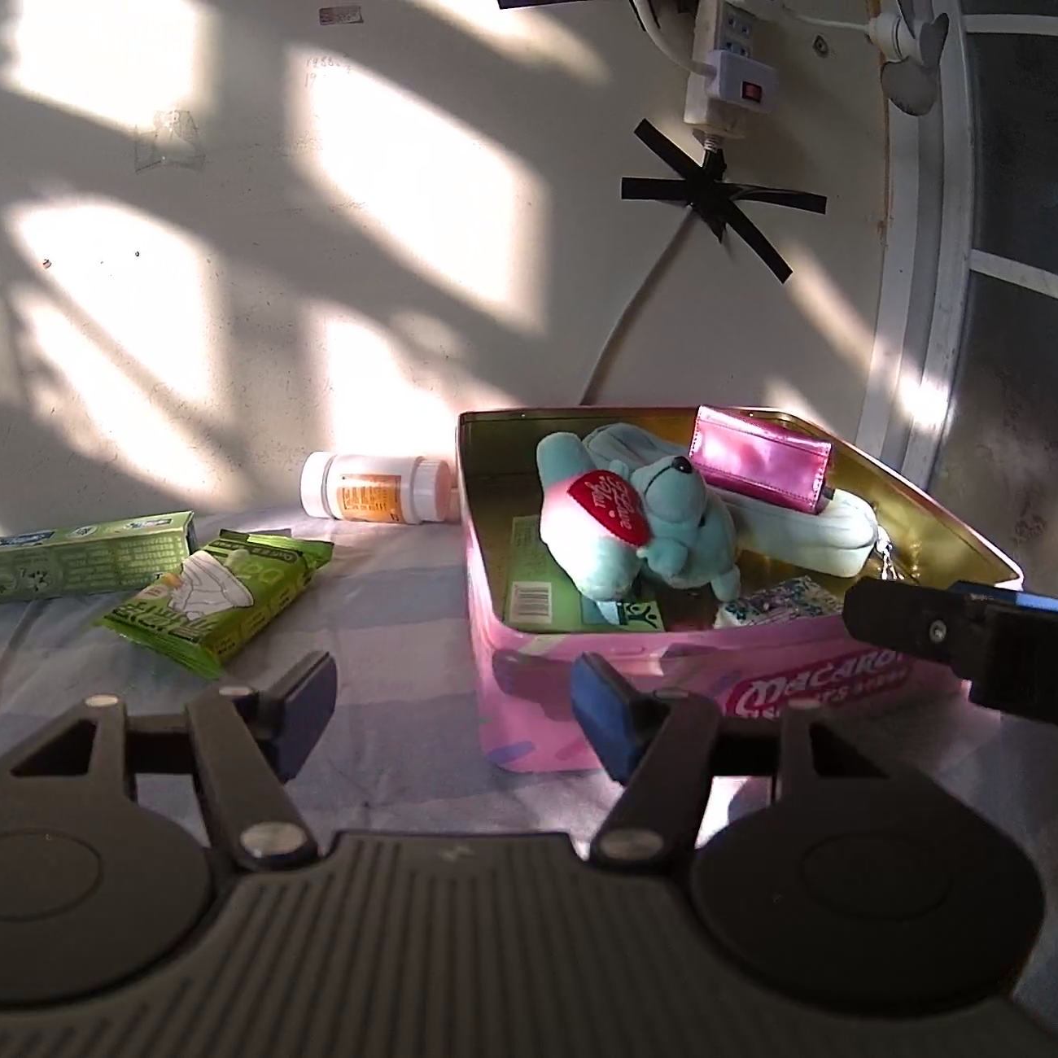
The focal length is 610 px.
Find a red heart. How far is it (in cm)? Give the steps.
Pixel: (638, 521)
Edges: (577, 477), (649, 530)
Apparent size = sqrt((649 - 577)**2 + (530 - 477)**2) = 89 px
Actual size ~ 4.3 cm
Distance from the camera = focal length * actual size / apparent size = 610 * 4.3 / 89 = 29.5 cm
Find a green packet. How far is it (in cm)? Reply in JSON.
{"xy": [219, 593], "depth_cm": 31.9}
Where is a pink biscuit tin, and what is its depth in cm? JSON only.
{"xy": [776, 692], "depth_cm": 22.2}
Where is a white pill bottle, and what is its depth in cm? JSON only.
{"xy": [378, 487], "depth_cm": 42.8}
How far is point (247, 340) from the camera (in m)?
0.424
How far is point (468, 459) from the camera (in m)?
0.490
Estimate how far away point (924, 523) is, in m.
0.311
